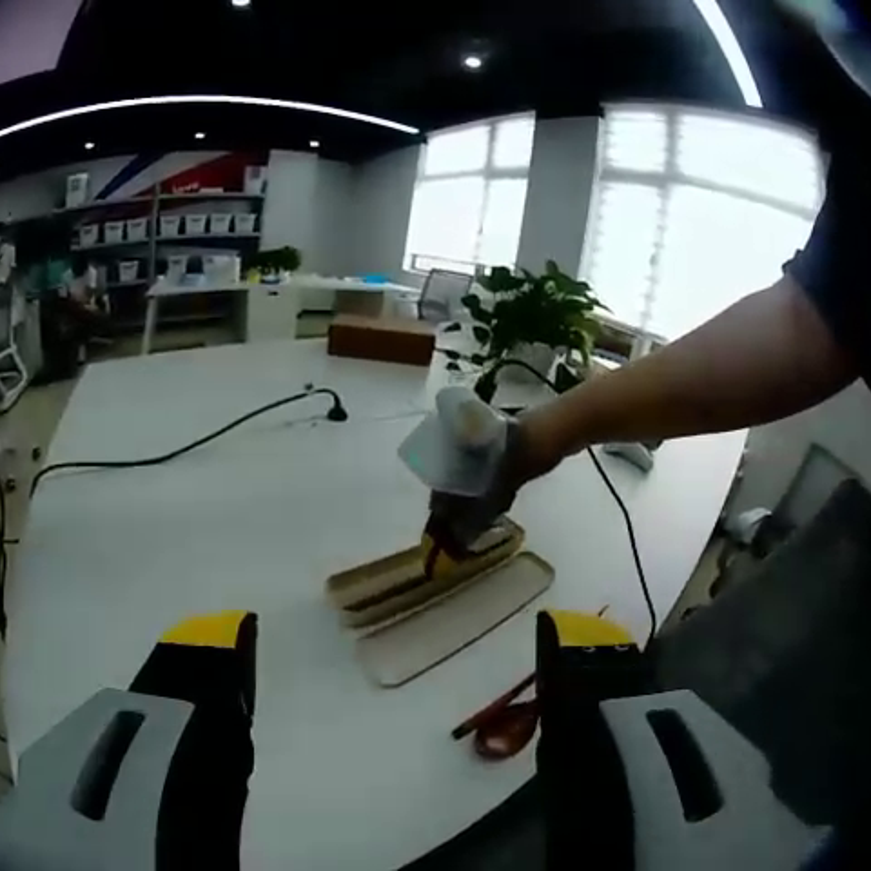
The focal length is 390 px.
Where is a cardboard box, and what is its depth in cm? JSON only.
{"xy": [391, 340], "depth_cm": 103.6}
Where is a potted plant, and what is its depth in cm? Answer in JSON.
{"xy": [536, 318], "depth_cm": 99.6}
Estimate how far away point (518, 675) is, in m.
0.281
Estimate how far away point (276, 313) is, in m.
2.785
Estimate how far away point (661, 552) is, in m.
0.448
